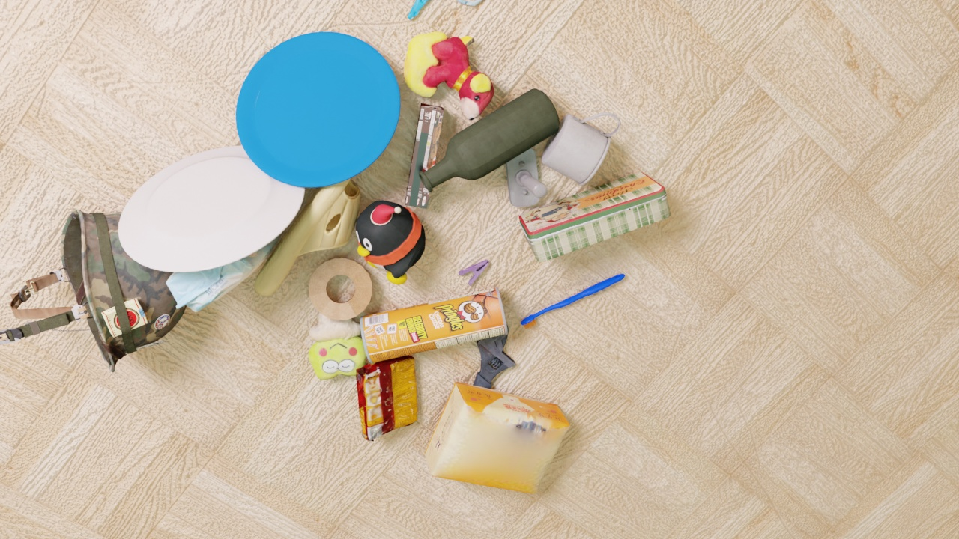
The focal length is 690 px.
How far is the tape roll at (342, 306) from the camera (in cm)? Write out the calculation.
Edge pixels: (308, 289), (372, 289)
Physical size across the view: about 9.7 cm
Size in the image = 372 - 308 = 64 px
Depth = focal length * physical size / size in the image = 690 * 9.7 / 64 = 104.6 cm
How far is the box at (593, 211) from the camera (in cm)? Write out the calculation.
Edge pixels: (526, 238), (665, 189)
Physical size across the view: about 21.5 cm
Size in the image = sqrt((665 - 526)^2 + (238 - 189)^2) = 147 px
Depth = focal length * physical size / size in the image = 690 * 21.5 / 147 = 100.9 cm
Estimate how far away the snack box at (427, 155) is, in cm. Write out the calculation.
Edge pixels: (433, 105), (415, 207)
Physical size across the view: about 14.8 cm
Size in the image = sqrt((433 - 415)^2 + (207 - 105)^2) = 104 px
Depth = focal length * physical size / size in the image = 690 * 14.8 / 104 = 98.2 cm
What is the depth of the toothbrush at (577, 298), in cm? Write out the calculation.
Edge pixels: (520, 323), (625, 275)
Physical size across the view: about 18.4 cm
Size in the image = sqrt((625 - 520)^2 + (323 - 275)^2) = 115 px
Depth = focal length * physical size / size in the image = 690 * 18.4 / 115 = 110.4 cm
